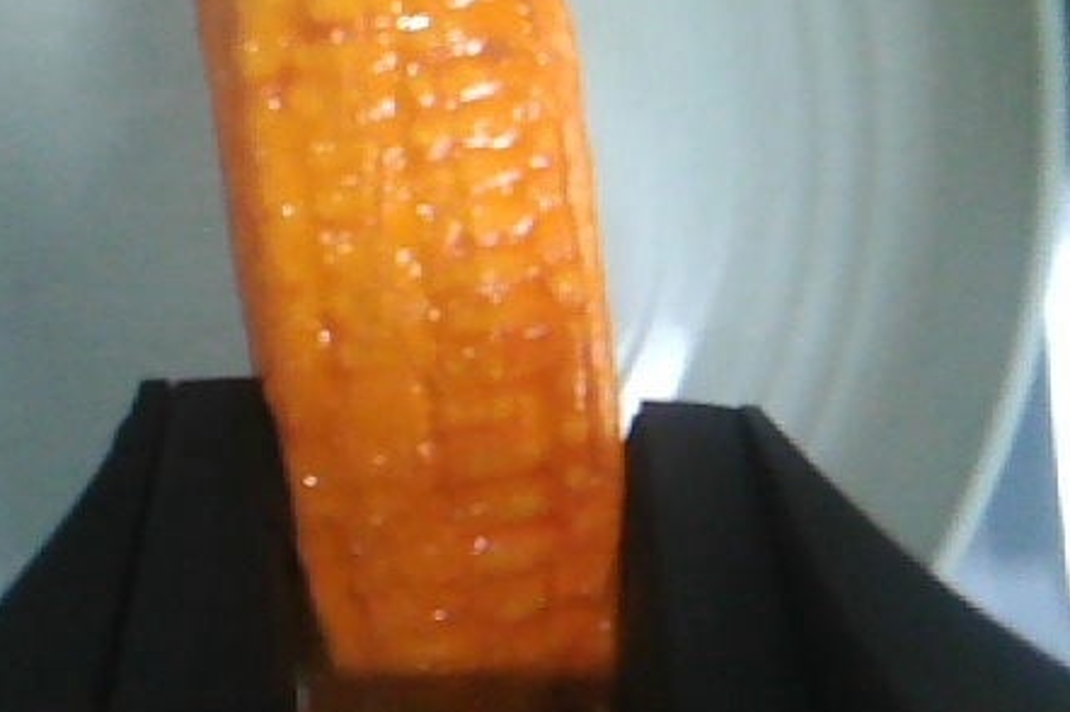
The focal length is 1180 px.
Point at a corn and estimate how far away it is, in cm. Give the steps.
Location: (388, 32)
Opposite edges: (232, 238), (591, 184)
Size in pixels = sqrt((591 - 232)**2 + (238 - 184)**2) = 363 px
True size ~ 3.1 cm
Distance = focal length * true size / size in pixels = 1180 * 3.1 / 363 = 10.1 cm
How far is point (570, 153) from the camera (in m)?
0.102
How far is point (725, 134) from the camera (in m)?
0.161
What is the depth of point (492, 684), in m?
0.100
